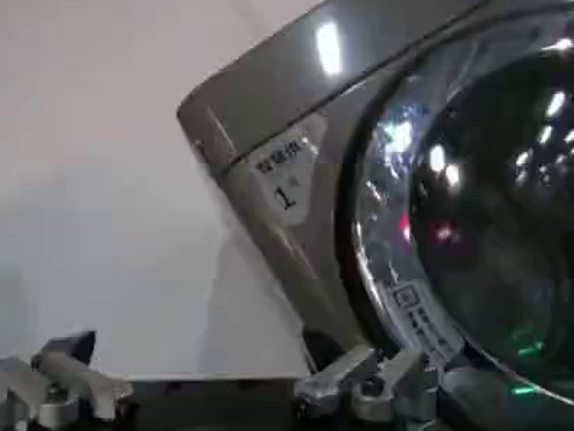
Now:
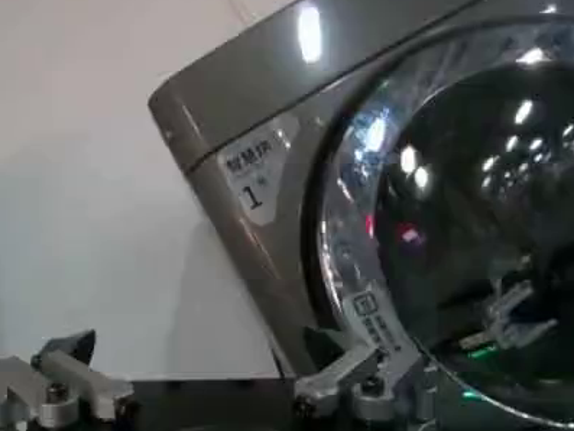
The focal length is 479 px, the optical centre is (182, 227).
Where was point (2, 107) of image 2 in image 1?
[29, 132]
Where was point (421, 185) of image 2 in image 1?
[453, 182]
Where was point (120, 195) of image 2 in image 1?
[147, 212]
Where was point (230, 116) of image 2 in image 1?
[257, 121]
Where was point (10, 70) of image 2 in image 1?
[36, 95]
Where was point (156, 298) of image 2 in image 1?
[187, 312]
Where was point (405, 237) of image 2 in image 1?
[440, 235]
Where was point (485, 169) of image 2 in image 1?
[518, 164]
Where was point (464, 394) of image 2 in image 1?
[514, 387]
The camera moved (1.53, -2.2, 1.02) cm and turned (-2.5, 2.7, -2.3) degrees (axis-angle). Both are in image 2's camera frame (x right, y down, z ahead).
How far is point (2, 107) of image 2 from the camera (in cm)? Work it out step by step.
Match in image 1: (29, 132)
Lens distortion: small
Without the rotation = (29, 132) rotated by (2.5, -2.7, 2.3) degrees = (7, 102)
Disparity in x = 7 - 2 = 5 px, too small to triangulate
Estimated depth ≈ 163.5 cm
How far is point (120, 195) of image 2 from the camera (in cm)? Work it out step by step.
Match in image 1: (147, 212)
Lens distortion: small
Without the rotation = (147, 212) rotated by (2.5, -2.7, 2.3) degrees = (125, 189)
Disparity in y = 189 - 195 = -6 px, too small to triangulate
Estimated depth ≈ 152.3 cm
